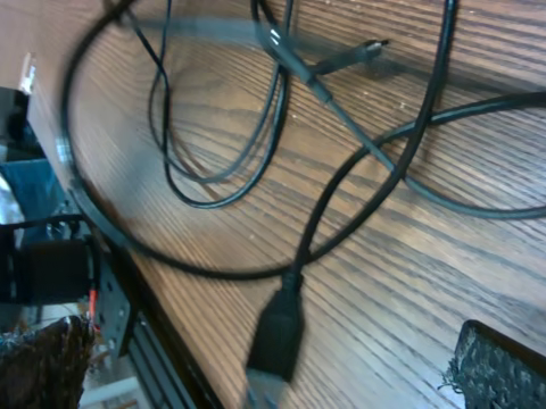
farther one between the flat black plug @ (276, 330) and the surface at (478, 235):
the flat black plug @ (276, 330)
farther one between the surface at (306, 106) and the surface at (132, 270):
the surface at (132, 270)
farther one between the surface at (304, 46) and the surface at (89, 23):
the surface at (89, 23)
